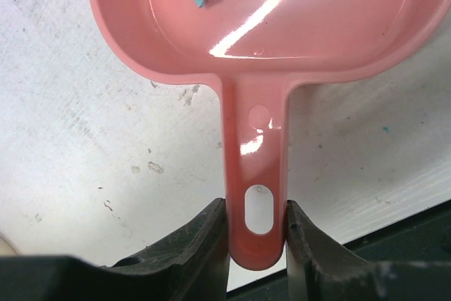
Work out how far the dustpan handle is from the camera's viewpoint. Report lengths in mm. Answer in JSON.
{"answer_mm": 118}

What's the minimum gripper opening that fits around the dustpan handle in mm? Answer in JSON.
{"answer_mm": 26}

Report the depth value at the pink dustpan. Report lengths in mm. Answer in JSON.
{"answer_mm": 142}

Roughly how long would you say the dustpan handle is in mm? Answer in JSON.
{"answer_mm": 81}

